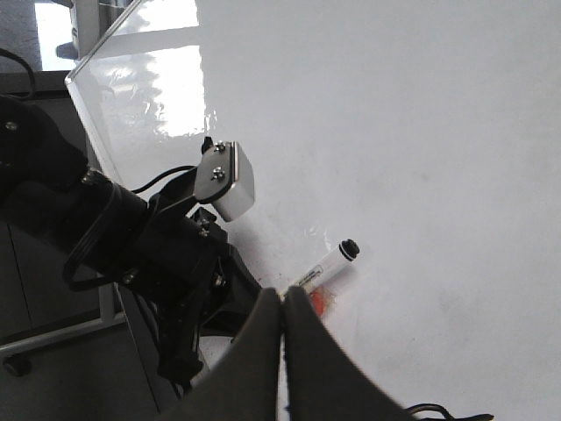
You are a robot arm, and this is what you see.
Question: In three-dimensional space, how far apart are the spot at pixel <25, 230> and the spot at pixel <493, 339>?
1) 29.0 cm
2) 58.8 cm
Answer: 1

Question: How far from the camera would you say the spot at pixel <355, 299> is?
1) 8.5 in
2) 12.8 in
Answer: 2

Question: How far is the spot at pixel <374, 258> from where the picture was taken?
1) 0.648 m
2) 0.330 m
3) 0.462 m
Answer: 2

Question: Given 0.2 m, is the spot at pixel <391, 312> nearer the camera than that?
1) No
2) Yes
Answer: 1

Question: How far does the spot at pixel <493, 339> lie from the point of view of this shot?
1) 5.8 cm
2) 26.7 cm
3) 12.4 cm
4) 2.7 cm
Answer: 2

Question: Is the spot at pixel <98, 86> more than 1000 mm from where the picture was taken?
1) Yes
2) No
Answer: 2

